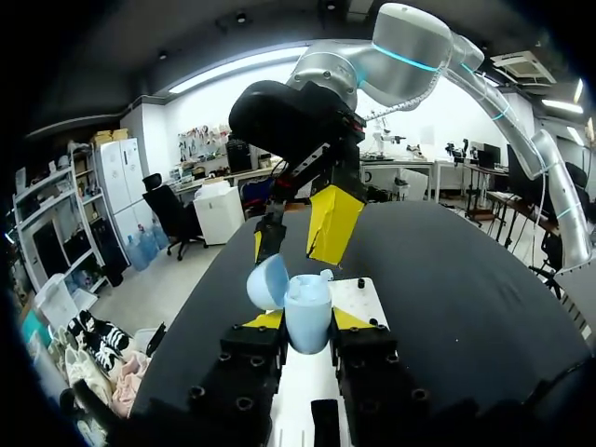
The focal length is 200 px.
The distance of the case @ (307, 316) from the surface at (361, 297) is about 20.0 cm.
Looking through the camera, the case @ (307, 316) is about 8.4 cm away.
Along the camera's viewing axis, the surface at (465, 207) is 256.5 cm out.
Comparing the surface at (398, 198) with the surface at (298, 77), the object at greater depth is the surface at (398, 198).
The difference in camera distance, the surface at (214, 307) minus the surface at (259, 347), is 21.2 cm.
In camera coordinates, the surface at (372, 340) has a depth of 7.1 cm.
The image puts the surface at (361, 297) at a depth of 26.2 cm.
